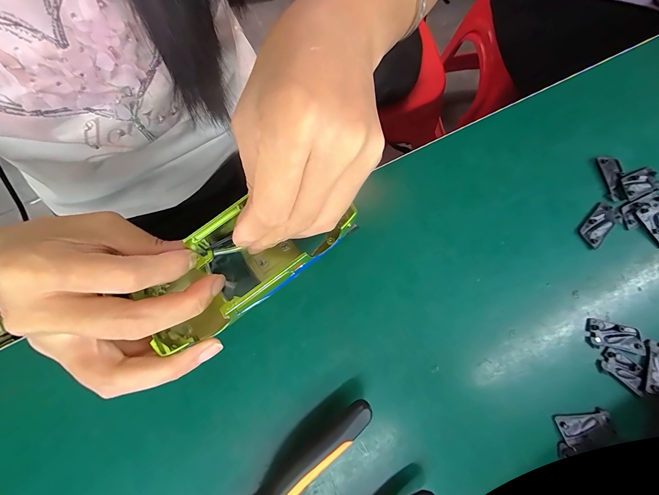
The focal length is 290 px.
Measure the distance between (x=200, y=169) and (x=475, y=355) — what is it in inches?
12.75

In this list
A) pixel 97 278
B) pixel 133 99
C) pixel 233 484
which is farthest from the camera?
pixel 133 99

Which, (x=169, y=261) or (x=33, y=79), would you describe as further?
(x=33, y=79)

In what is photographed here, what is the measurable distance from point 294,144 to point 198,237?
0.311 ft

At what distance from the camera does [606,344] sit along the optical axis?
0.191 metres

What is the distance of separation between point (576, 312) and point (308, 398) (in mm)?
185

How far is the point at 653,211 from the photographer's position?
0.675 feet

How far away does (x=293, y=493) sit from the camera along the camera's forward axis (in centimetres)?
15.6

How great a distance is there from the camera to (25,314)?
5.15 inches

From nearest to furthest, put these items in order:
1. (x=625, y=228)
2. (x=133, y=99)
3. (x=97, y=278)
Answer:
(x=97, y=278) → (x=625, y=228) → (x=133, y=99)

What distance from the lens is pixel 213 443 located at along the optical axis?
17.9 centimetres

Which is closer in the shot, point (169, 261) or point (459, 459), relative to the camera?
point (169, 261)

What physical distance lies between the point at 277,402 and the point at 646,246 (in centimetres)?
27.2

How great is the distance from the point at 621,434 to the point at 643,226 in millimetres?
137

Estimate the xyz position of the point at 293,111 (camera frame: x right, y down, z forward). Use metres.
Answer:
(-0.013, -0.050, 0.108)

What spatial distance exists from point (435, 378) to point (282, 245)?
0.428 feet

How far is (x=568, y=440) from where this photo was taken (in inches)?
7.04

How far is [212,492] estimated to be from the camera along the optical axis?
0.577ft

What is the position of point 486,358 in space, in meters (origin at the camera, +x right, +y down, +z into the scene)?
(0.101, 0.072, 0.190)

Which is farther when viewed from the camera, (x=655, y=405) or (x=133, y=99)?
(x=133, y=99)

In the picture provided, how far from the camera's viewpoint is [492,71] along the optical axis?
2.061 feet

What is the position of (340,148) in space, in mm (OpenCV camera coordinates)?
(4, -39, 118)

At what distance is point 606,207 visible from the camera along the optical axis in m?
0.209
